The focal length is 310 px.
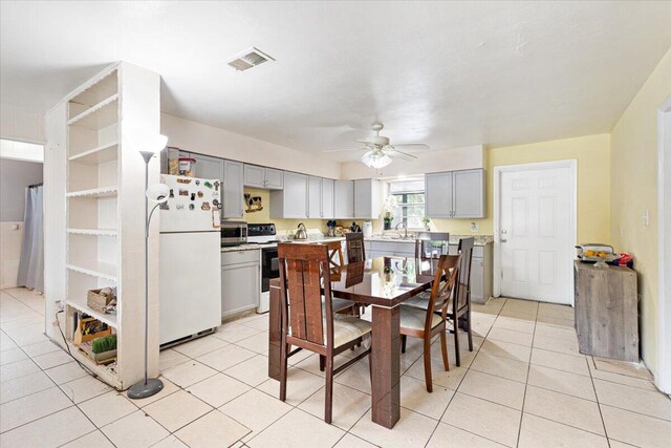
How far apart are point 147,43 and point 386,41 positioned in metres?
1.60

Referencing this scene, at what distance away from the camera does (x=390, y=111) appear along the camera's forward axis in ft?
10.8

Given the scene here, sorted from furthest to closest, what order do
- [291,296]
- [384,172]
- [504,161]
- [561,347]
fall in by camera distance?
[384,172] → [504,161] → [561,347] → [291,296]

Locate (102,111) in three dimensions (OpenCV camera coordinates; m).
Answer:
(-2.19, -1.05, 2.89)

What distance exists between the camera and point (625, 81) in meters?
2.59

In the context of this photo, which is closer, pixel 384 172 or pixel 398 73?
pixel 398 73

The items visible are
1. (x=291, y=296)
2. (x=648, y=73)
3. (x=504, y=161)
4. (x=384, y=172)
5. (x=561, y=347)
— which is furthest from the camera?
(x=384, y=172)

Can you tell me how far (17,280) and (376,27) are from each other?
7232 millimetres

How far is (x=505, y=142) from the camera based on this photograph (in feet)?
14.8

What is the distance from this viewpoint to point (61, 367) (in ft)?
8.62

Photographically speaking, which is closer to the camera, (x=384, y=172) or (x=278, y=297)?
(x=278, y=297)

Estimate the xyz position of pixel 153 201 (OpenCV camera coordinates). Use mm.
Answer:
(-1451, -176, 2455)

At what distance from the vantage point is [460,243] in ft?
9.09

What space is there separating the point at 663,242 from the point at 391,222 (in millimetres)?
4054

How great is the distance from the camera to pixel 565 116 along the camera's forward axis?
3.46 metres

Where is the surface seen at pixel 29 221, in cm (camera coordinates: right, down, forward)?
(-527, -4, 531)

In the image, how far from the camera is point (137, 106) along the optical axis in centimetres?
236

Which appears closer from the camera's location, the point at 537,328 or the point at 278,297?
the point at 278,297

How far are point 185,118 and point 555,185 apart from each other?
5.13 meters

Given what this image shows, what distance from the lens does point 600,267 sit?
290 centimetres

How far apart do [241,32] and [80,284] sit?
293 centimetres

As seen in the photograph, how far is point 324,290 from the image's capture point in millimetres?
1885

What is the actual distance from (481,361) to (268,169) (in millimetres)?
3608
